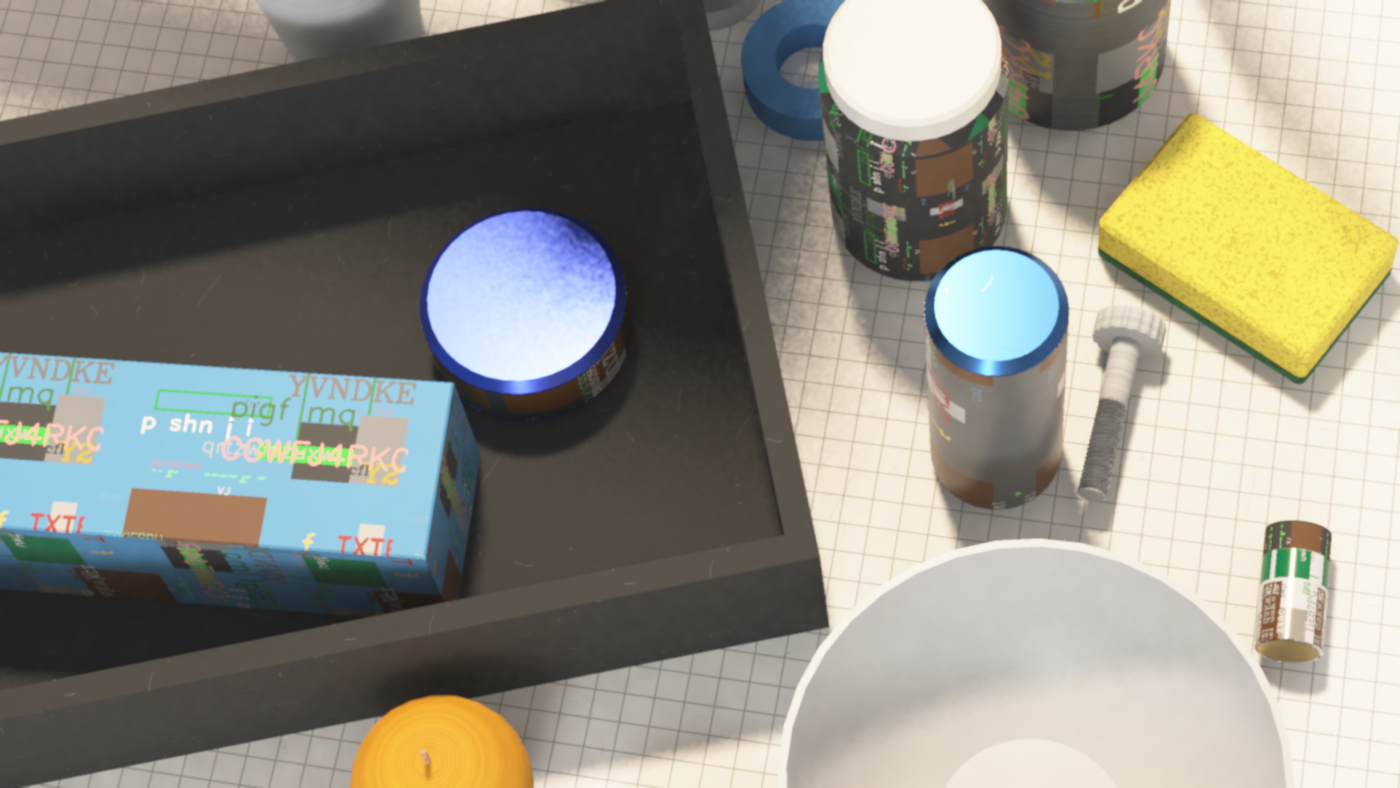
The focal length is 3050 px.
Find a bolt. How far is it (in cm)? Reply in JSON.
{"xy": [1125, 348], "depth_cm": 122.6}
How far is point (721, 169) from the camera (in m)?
1.214
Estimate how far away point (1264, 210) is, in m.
1.237
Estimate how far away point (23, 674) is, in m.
1.226
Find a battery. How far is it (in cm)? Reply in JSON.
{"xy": [1293, 591], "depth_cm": 117.0}
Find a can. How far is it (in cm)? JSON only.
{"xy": [996, 375], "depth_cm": 110.5}
